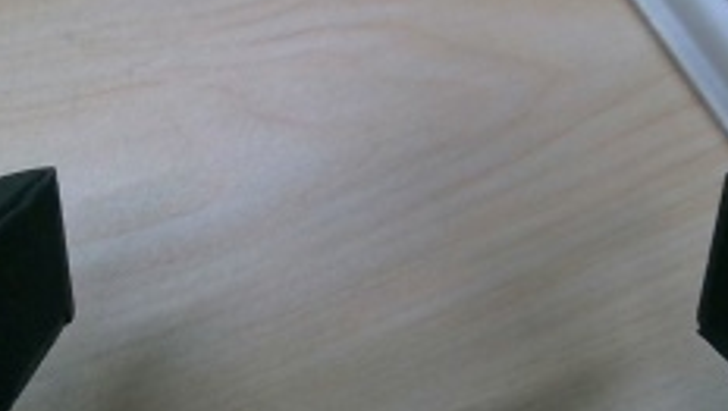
**I'd like the distance from the camera to the point at <371, 202>.**
The range from the camera to the point at <371, 202> is 122 mm.

**Roughly how far is the point at <641, 277> from the point at <390, 58> in the actual scene?**
Going straight from the point at <641, 277> to the point at <390, 58> covers 61 mm.

**How far apart, point to point, are the point at <481, 174> and the point at <371, 202>?**
The segment joining the point at <481, 174> and the point at <371, 202> has a length of 21 mm.

**What distance separates the point at <462, 133> from the camera?**
The camera is separated from the point at <462, 133> by 129 mm.

**Say the depth of the point at <641, 277>.**
In camera coordinates, the point at <641, 277> has a depth of 121 mm.

